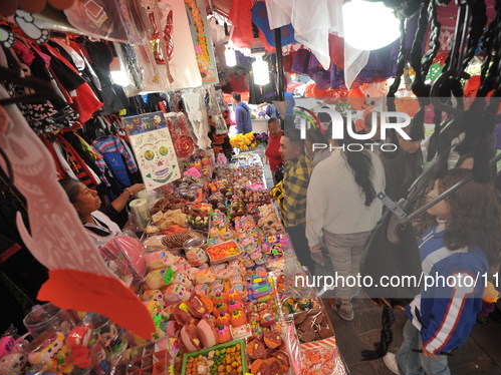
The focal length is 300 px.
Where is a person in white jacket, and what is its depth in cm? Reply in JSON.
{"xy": [344, 212], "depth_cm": 249.8}
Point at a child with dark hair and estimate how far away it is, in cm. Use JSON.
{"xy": [448, 299], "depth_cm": 146.9}
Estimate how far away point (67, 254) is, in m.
0.859
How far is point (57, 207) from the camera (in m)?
0.837
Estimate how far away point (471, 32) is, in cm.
100.7
